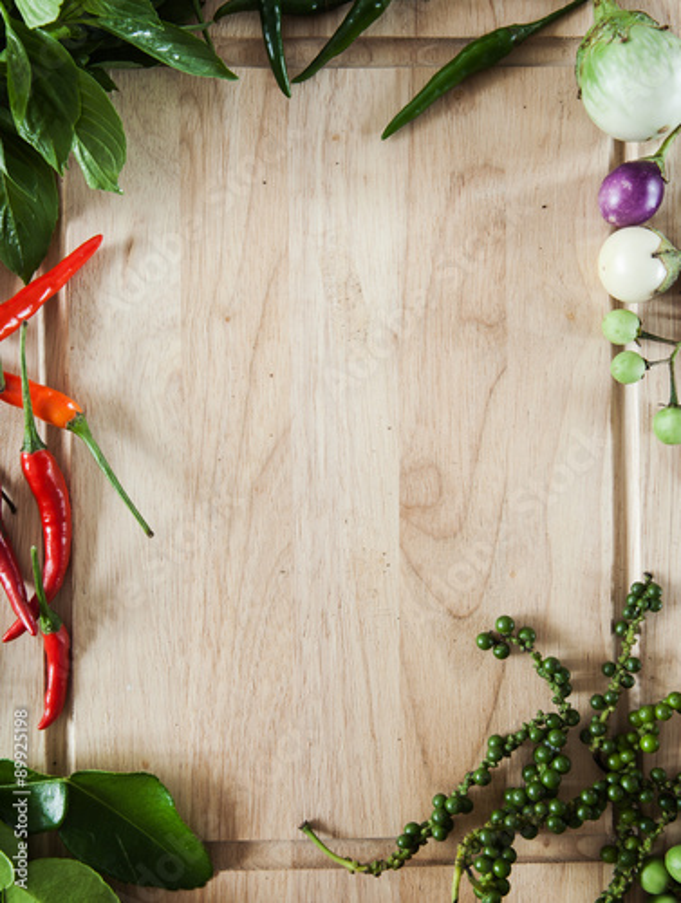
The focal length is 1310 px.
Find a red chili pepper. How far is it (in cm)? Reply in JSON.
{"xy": [51, 652], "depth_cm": 41.1}
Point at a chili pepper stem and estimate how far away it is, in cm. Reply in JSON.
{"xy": [27, 405], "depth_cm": 40.1}
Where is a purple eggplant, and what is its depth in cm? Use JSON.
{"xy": [631, 194], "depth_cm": 40.2}
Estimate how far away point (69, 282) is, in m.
0.419
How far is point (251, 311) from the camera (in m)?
0.420
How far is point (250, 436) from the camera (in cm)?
42.0
